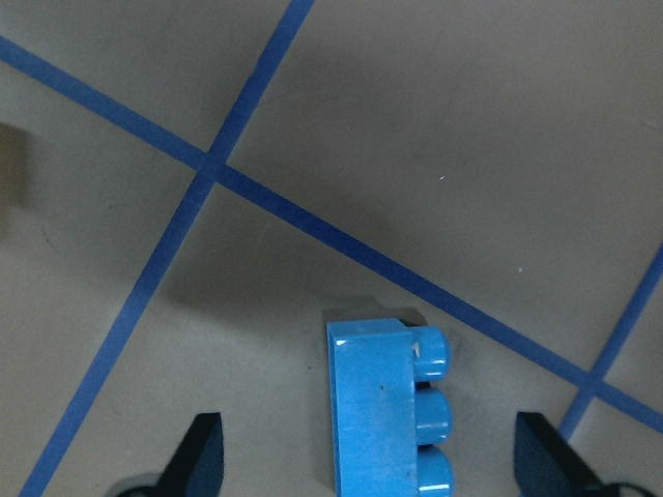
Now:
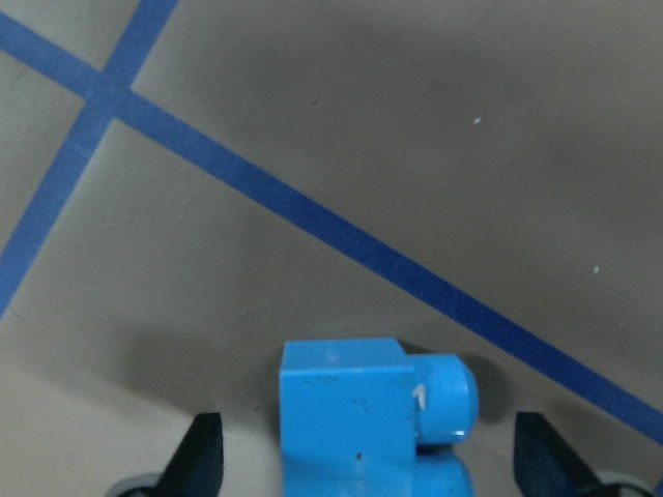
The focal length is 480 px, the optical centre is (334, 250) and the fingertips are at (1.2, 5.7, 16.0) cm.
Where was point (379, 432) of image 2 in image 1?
[393, 372]
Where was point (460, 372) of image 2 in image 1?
[440, 336]
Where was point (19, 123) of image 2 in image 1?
[154, 188]
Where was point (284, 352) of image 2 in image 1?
[327, 329]
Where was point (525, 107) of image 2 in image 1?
[471, 169]
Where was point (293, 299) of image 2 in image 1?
[331, 295]
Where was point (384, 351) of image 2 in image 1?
[392, 325]
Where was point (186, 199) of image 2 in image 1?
[262, 232]
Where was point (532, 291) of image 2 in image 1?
[481, 285]
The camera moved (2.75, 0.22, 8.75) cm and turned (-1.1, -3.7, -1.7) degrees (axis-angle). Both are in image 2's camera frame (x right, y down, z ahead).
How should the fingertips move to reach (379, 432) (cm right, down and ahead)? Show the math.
Match in image 1: (393, 372)
Lens distortion: small
With the camera's turn undone = (393, 372) rotated by (1.1, 3.7, 1.7) degrees = (421, 366)
Parallax in y = 366 − 432 = -66 px
Pixels from centre = 366 − 250 = 116 px
Depth = (focal length × move down − pixels from centre × move ahead) / parallax = (480 × 0.22 − 116 × 8.75) / (-66) = (105.6 − 1015) / (-66) = -909.4 / (-66) = 13.8 cm
Right of the camera = (x − centre x) × depth / focal length = (379 − 334) × 13.8 / 480 = 1.3 cm
Down from the camera = (y − centre y) × depth / focal length = (432 − 250) × 13.8 / 480 = 5.2 cm
From the fingertips = (right, down, depth) − fingertips = (1.3, 5.2, 13.8) − (1.2, 5.7, 16.0) = (0.1, -0.5, -2.2) cm
Would the fingertips close on that exact spot? yes
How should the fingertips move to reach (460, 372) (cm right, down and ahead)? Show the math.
Match in image 1: (440, 336)
Lens distortion: small
With the camera's turn undone = (440, 336) rotated by (1.1, 3.7, 1.7) degrees = (470, 331)
Parallax in y = 331 − 372 = -41 px
Pixels from centre = 331 − 250 = 81 px
Depth = (focal length × move down − pixels from centre × move ahead) / parallax = (480 × 0.22 − 81 × 8.75) / (-41) = (105.6 − 708.75) / (-41) = -603.15 / (-41) = 14.7 cm
Right of the camera = (x − centre x) × depth / focal length = (460 − 334) × 14.7 / 480 = 3.9 cm
Down from the camera = (y − centre y) × depth / focal length = (372 − 250) × 14.7 / 480 = 3.7 cm
From the fingertips = (right, down, depth) − fingertips = (3.9, 3.7, 14.7) − (1.2, 5.7, 16.0) = (2.7, -2.0, -1.3) cm
Would the fingertips close on that exact spot? no
